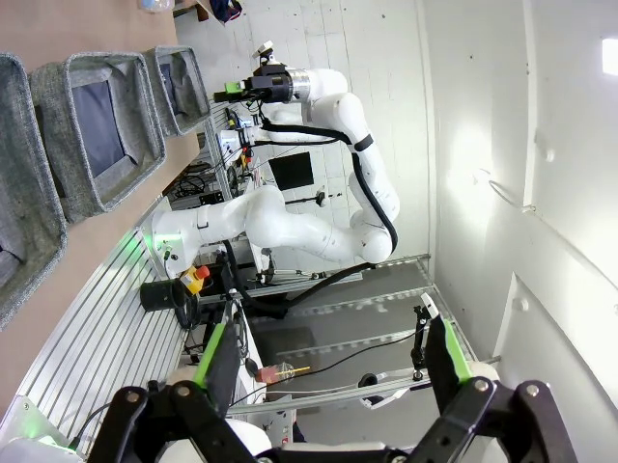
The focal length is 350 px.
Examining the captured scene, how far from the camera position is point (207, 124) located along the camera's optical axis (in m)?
1.806

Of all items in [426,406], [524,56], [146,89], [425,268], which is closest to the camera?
[146,89]

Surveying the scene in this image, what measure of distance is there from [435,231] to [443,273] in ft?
1.694

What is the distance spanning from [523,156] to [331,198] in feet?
7.342

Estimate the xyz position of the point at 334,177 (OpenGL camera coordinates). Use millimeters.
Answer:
(230, 655, -3835)

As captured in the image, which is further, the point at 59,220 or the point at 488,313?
the point at 488,313

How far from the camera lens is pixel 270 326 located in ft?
11.989

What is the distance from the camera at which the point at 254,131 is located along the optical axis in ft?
7.004

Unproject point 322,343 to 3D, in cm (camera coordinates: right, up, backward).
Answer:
(8.1, -104.8, -333.7)

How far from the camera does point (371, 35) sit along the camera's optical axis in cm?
319.1

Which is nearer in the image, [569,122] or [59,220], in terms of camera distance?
[59,220]

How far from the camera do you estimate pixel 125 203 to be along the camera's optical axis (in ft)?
1.954

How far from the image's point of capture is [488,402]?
0.085 m

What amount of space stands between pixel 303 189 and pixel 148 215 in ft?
9.531

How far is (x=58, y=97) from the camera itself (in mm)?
317

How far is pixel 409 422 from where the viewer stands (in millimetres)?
2743

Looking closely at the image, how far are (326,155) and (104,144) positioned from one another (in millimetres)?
3320

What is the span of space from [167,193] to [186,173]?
0.191 meters

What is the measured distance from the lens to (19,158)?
26.9 centimetres

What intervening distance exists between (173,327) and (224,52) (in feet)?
10.231

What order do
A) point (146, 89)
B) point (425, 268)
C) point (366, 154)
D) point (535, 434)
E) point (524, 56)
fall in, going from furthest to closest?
point (425, 268)
point (524, 56)
point (366, 154)
point (146, 89)
point (535, 434)

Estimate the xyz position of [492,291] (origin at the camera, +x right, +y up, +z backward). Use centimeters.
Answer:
(155.7, -47.5, -275.4)

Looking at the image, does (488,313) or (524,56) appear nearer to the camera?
(524,56)
